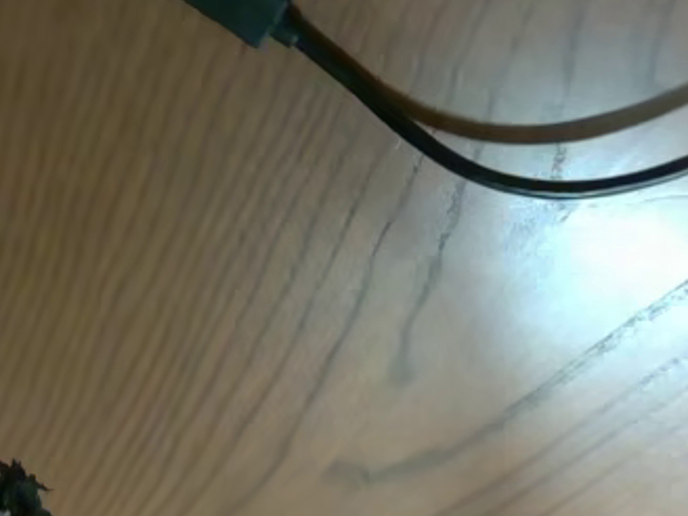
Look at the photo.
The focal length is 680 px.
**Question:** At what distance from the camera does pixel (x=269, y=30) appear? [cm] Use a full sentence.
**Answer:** Pixel (x=269, y=30) sits 15.7 centimetres from the camera.

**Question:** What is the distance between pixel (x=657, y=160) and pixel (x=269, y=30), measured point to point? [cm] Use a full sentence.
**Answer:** The Euclidean distance from pixel (x=657, y=160) to pixel (x=269, y=30) measures 10.4 centimetres.

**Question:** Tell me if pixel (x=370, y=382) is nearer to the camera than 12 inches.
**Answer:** yes

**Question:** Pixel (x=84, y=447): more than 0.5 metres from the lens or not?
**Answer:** no

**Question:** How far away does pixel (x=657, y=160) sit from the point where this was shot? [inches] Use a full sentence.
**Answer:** The distance between the lens and pixel (x=657, y=160) is 6.9 inches.

